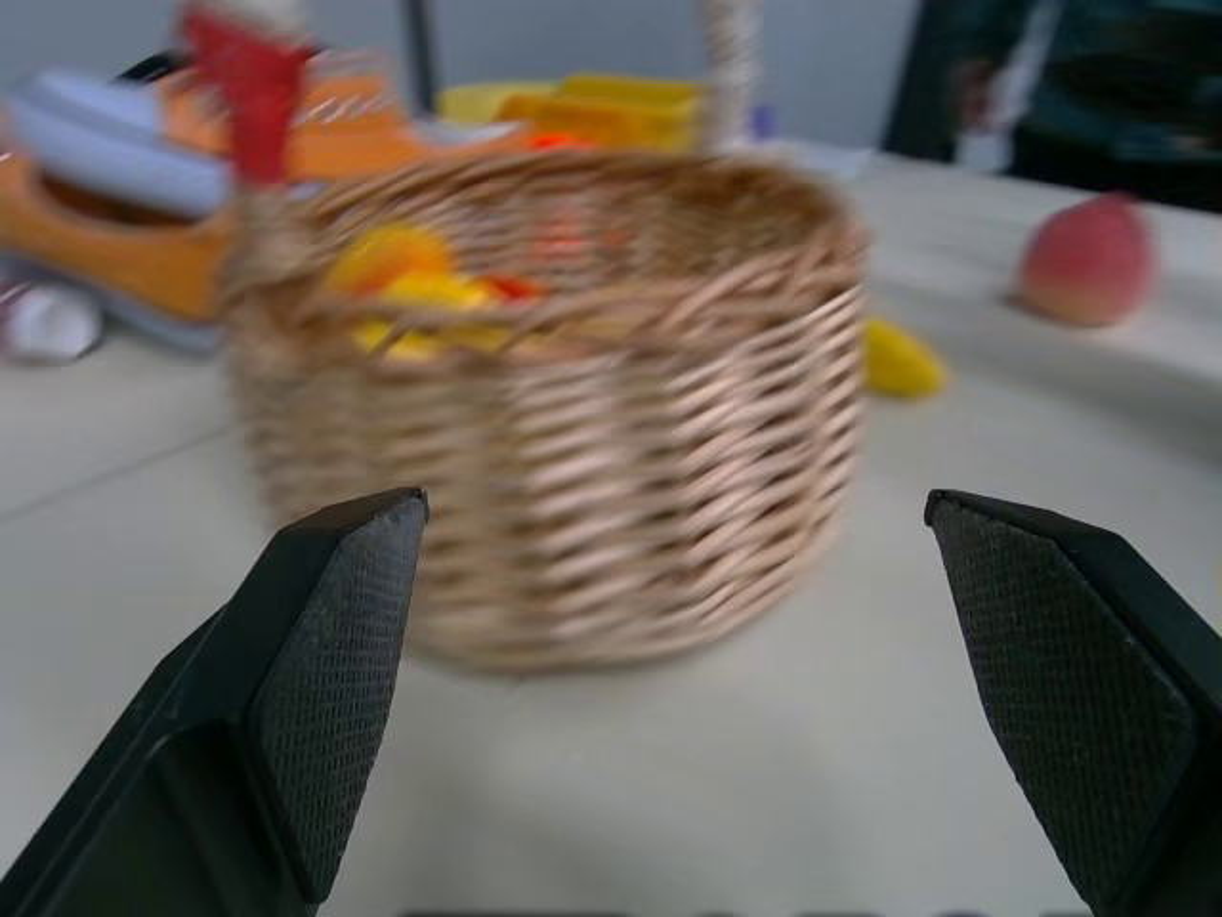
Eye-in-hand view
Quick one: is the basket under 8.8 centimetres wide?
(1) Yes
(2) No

2

